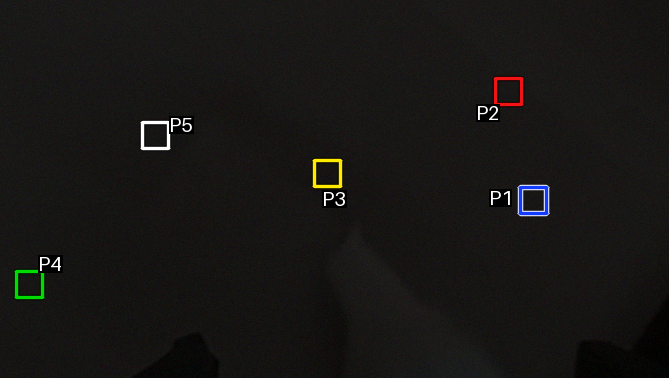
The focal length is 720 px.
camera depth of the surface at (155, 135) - 8.0 inches
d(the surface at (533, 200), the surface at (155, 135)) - 4.6 inches
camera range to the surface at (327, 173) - 8.4 inches
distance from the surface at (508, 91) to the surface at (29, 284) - 5.9 inches
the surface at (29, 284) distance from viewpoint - 7.8 inches
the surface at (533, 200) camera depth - 8.8 inches
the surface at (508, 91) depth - 8.7 inches
